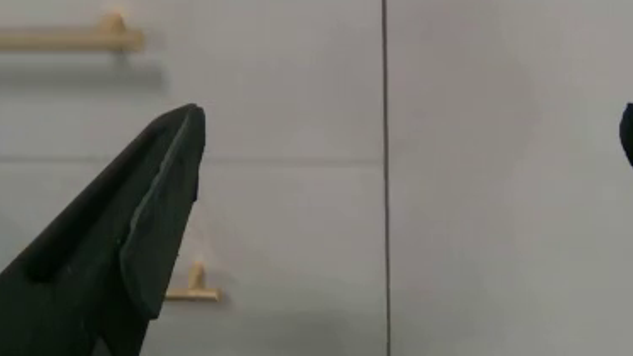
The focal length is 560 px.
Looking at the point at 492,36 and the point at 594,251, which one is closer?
the point at 492,36

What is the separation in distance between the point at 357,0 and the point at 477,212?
0.620ft

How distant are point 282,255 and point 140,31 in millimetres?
211

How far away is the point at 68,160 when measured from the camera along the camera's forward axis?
1.312 feet

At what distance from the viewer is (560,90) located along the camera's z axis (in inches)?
12.43

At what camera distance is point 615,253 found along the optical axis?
417 millimetres

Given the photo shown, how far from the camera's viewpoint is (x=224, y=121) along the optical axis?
14.20 inches

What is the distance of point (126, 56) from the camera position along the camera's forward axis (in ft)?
1.096

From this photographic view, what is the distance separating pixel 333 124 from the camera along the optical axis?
35.4 cm

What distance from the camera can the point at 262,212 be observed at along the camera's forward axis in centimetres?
41.9

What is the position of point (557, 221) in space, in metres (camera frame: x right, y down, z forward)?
(0.180, 0.033, 0.397)

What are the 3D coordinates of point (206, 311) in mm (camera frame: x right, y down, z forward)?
(-97, 118, 519)

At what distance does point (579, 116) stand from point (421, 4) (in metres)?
0.128

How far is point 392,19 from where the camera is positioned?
0.295m

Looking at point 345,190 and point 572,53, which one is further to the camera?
point 345,190

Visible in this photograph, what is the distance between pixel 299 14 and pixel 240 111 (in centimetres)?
8.1

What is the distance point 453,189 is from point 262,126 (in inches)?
5.50

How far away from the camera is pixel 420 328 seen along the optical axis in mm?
512

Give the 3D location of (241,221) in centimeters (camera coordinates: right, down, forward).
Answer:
(-5.5, 3.2, 42.9)

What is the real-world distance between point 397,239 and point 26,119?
10.64 inches

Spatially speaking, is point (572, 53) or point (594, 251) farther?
point (594, 251)
